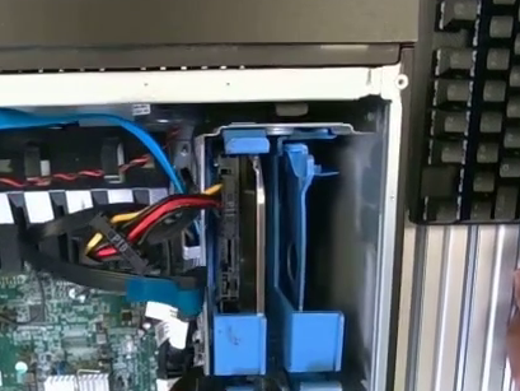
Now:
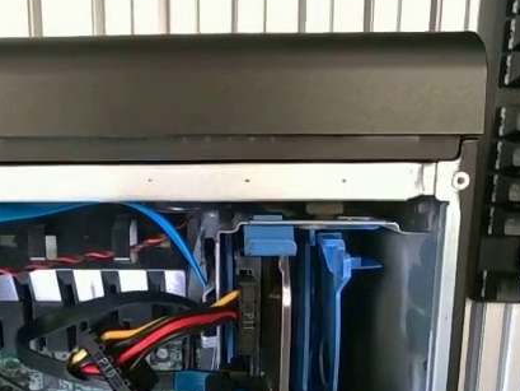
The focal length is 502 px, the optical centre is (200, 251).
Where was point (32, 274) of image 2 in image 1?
[27, 195]
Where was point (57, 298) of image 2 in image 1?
[51, 218]
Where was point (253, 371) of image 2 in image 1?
[234, 259]
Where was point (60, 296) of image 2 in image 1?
[53, 216]
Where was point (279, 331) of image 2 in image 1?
[255, 223]
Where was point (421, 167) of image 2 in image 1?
[369, 71]
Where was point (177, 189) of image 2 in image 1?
[168, 92]
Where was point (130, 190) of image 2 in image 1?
[127, 94]
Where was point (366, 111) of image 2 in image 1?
[324, 23]
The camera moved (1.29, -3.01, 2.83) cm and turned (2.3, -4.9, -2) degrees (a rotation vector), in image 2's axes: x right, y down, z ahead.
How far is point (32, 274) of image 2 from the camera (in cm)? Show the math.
Same point in image 1: (27, 195)
Lens distortion: small
With the camera's turn undone = (27, 195) rotated by (-2.3, 4.9, 2) degrees = (76, 211)
Disparity in y = 211 - 274 = -63 px
Pixels from centre = 211 - 251 = -40 px
Depth = (focal length × move down - pixels from centre × move ahead) / disparity = (502 × (-3.01) - (-40) × 2.83) / (-63) = (-1511.02 - (-113.2)) / (-63) = -1397.82 / (-63) = 22.2 cm
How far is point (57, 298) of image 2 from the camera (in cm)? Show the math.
Same point in image 1: (51, 218)
Lens distortion: small
With the camera's turn undone = (51, 218) rotated by (-2.3, 4.9, 2) degrees = (98, 234)
Disparity in y = 234 - 298 = -64 px
Pixels from centre = 234 - 251 = -17 px
Depth = (focal length × move down - pixels from centre × move ahead) / disparity = (502 × (-3.01) - (-17) × 2.83) / (-64) = (-1511.02 - (-48.11)) / (-64) = -1462.91 / (-64) = 22.9 cm
